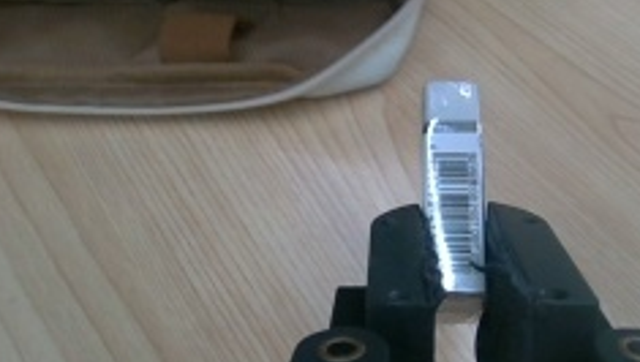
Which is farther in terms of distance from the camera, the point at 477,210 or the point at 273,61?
the point at 273,61

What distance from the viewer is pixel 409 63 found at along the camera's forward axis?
208mm

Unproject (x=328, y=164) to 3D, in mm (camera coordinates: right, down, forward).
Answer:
(3, -5, 191)

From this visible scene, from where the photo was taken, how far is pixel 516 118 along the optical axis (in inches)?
7.37

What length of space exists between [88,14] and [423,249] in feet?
0.634

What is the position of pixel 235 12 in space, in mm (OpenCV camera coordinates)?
(-29, -60, 221)

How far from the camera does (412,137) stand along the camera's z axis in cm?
19.1

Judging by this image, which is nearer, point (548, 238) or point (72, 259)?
point (548, 238)

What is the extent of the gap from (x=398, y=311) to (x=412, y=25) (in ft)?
0.478

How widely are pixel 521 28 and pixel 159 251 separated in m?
0.144

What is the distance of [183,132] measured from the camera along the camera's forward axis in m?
0.209

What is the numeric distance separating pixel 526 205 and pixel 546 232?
0.084m

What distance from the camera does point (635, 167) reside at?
17.0 centimetres

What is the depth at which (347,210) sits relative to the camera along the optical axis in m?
0.181

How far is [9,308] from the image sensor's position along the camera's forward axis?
0.185 m

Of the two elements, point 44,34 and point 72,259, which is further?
point 44,34

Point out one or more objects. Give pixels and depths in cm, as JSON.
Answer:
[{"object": "barcode", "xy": [456, 205], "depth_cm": 9.3}]

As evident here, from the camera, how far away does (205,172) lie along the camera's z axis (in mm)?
198
